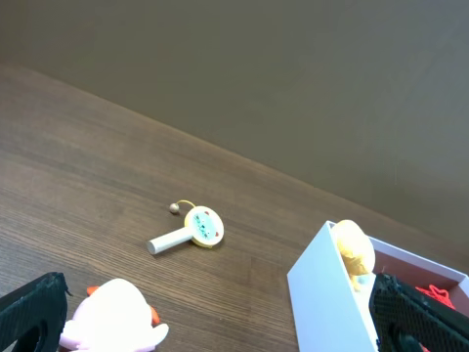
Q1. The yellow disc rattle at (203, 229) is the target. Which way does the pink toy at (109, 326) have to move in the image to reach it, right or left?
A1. right

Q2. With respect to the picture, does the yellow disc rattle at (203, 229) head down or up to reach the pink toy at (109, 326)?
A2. down

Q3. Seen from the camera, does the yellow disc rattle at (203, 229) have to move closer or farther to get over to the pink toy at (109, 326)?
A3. closer

